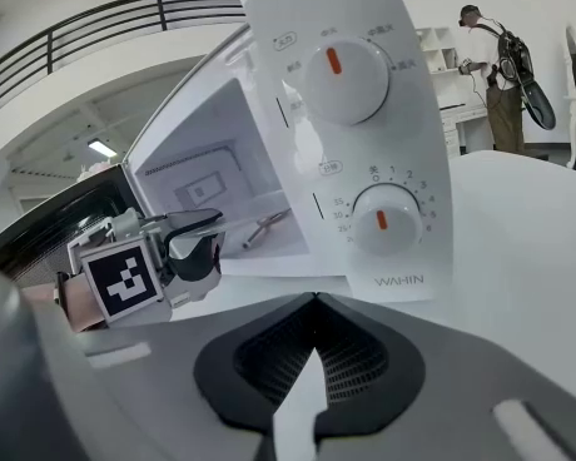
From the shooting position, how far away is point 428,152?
0.225 ft

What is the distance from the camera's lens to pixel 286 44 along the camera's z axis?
6.8 centimetres

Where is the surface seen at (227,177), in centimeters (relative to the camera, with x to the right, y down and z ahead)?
(-15.5, -13.0, 46.0)

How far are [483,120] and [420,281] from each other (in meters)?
3.22

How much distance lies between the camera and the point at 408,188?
83 mm

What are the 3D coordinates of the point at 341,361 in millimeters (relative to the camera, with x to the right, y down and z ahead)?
(24, 67, 85)

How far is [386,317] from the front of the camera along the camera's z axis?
77 mm

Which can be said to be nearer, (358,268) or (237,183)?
(358,268)

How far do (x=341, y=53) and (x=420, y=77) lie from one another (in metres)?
0.04

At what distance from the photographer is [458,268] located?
5.38 inches

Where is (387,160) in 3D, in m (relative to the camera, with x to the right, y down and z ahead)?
(0.049, -0.034, 0.080)

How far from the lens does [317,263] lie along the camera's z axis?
0.632 ft

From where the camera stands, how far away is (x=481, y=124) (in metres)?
1.49

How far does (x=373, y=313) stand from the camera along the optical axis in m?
0.08

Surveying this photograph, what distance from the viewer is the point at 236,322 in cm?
8.1

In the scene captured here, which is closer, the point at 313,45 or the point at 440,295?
the point at 313,45

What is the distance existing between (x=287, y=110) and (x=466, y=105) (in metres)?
3.12

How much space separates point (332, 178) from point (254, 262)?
0.18 metres

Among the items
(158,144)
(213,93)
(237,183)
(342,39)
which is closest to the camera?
(342,39)

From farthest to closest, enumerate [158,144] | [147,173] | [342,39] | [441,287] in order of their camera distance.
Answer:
[147,173], [158,144], [441,287], [342,39]

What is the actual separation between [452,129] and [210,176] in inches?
100.61

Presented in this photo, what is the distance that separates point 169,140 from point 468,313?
14.11 inches
